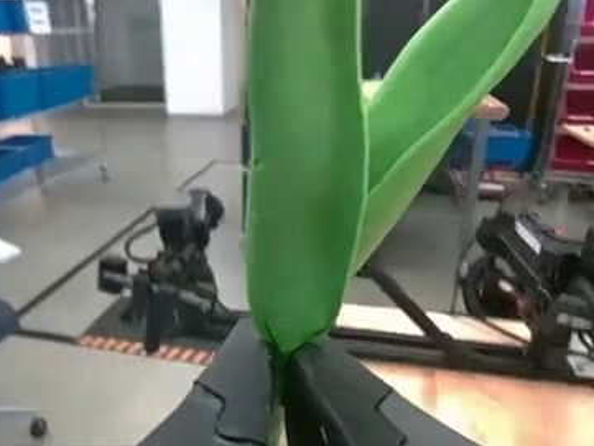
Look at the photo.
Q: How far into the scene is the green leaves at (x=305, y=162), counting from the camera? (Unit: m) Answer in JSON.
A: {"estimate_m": 0.09}
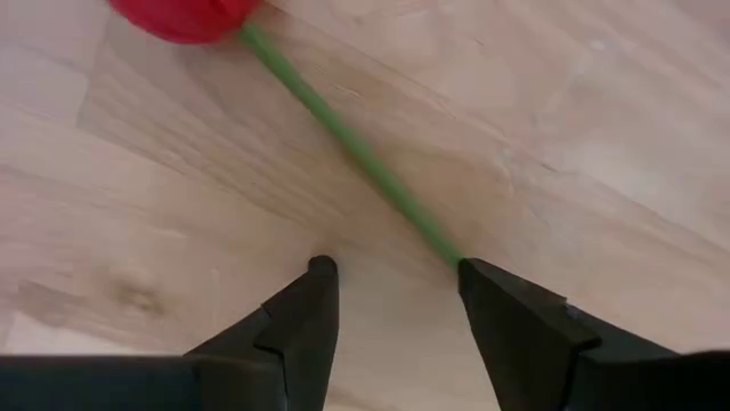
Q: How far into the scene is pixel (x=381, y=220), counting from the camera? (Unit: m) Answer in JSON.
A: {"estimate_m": 0.12}
